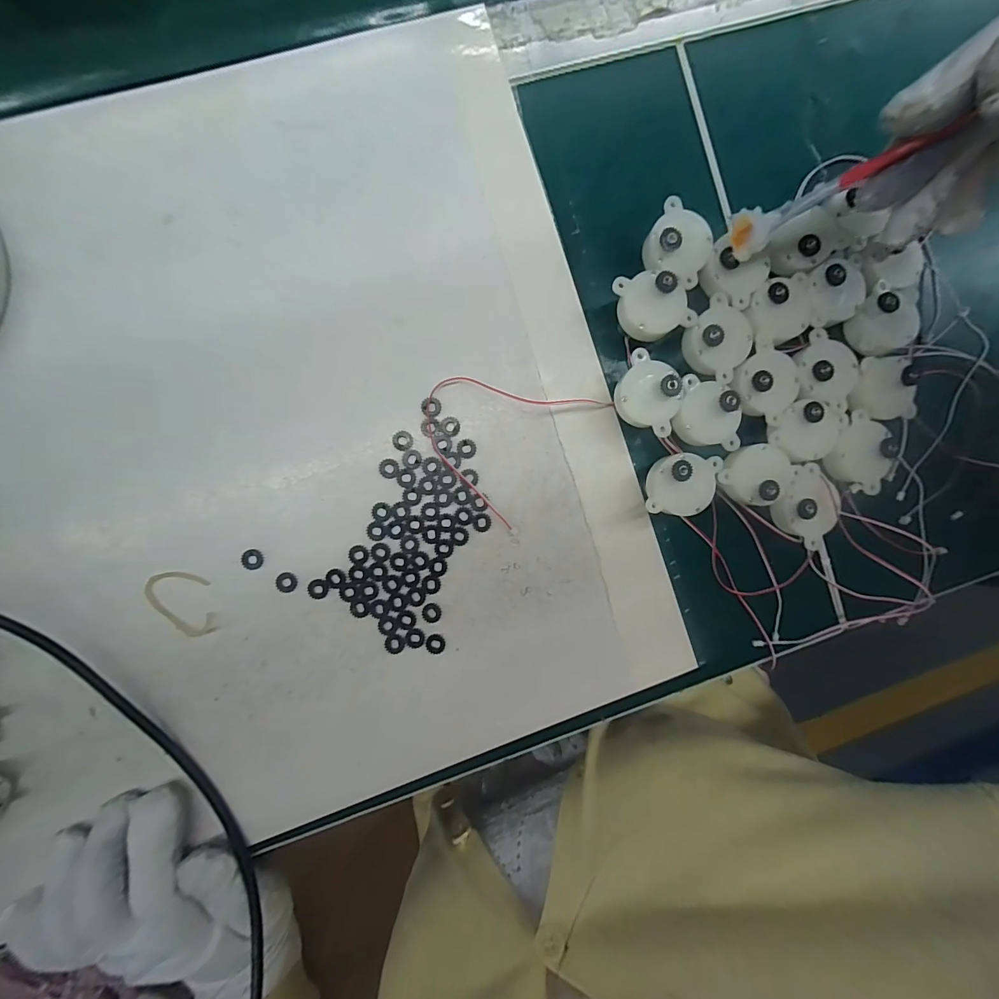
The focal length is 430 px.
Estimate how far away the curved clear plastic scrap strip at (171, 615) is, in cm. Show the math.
Opposite edges: (144, 585), (209, 585)
True size ≈ 3.3 cm
Apparent size = 209 - 144 = 65 px
Depth = focal length × true size / apparent size = 430 × 3.3 / 65 = 21.8 cm
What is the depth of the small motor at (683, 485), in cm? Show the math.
Opposite edges: (645, 483), (716, 483)
True size ≈ 3.8 cm
Apparent size = 716 - 645 = 71 px
Depth = focal length × true size / apparent size = 430 × 3.8 / 71 = 23.0 cm
